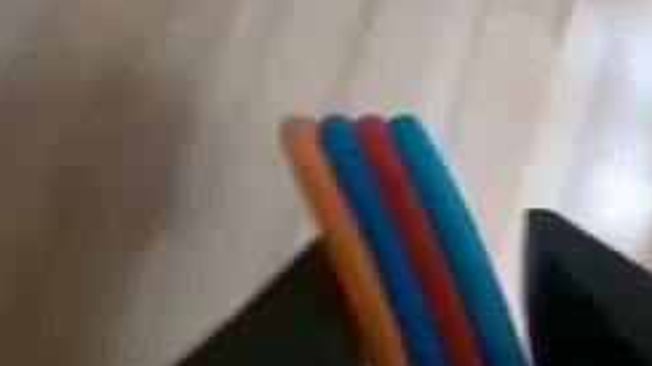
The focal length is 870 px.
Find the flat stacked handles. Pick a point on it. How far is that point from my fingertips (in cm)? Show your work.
Where the fingertips would meet: pixel (452, 241), depth ≈ 10.9 cm
Flat stacked handles: pixel (407, 308), depth ≈ 8.2 cm
Ahead = object depth - fingertip depth = 8.2 - 10.9 = -2.7 cm
Right of the fingertips ≈ -0.7 cm
Down from the fingertips ≈ 0.2 cm
Distance = sqrt(ahead^2 + right^2 + down^2) = sqrt((-2.7)^2 + (-0.7)^2 + 0.2^2) = 2.8 cm
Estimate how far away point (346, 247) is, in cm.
8.3
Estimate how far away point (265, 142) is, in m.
0.108
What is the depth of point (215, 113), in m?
0.100
